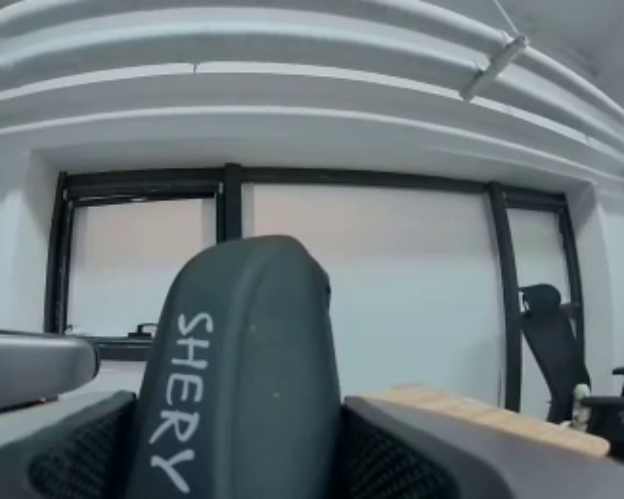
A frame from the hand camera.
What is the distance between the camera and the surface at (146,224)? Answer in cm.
approximately 125.7 cm
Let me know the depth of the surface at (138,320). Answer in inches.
approximately 46.5 in
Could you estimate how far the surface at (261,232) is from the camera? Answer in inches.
approximately 56.7 in
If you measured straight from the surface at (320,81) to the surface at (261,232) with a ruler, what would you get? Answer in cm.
approximately 76.7 cm
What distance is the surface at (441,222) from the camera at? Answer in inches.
approximately 70.5 in
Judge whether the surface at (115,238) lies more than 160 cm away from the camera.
no
